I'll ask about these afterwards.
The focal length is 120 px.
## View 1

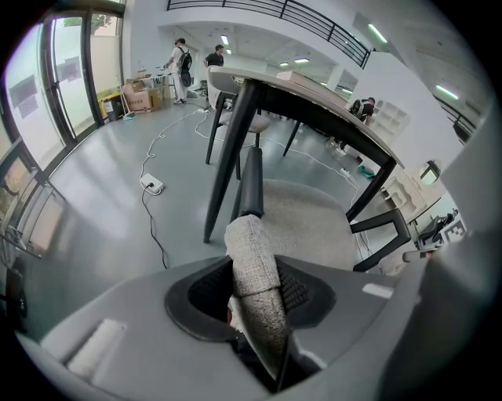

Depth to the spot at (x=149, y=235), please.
2 ft

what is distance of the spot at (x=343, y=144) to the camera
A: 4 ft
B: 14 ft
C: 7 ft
C

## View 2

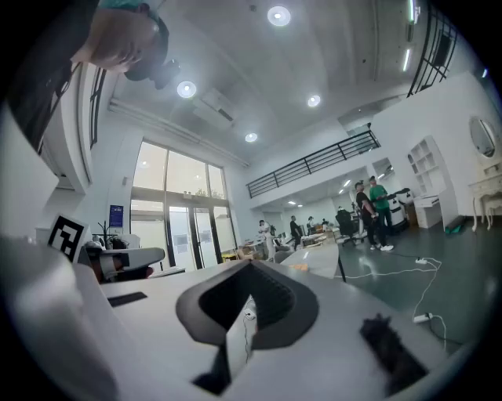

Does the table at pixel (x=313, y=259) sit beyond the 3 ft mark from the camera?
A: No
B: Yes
B

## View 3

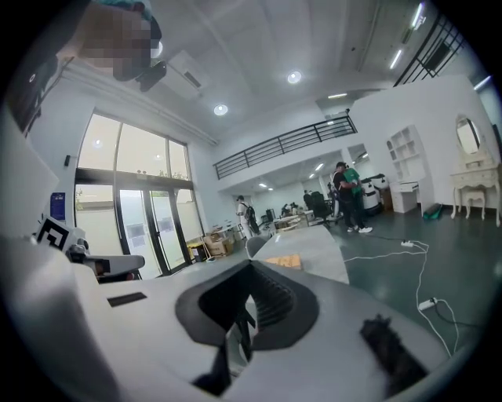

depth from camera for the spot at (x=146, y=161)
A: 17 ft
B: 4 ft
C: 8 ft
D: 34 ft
C

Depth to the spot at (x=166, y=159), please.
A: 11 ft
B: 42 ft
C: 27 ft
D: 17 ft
A

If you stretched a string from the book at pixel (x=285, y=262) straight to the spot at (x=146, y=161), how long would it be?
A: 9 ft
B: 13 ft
B

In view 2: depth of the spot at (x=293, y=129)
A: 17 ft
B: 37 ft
A

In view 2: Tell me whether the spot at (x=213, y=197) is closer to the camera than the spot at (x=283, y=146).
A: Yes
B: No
A

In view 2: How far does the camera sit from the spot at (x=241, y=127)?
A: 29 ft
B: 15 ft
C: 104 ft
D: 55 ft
B

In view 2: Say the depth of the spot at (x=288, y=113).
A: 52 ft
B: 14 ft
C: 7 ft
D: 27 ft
B

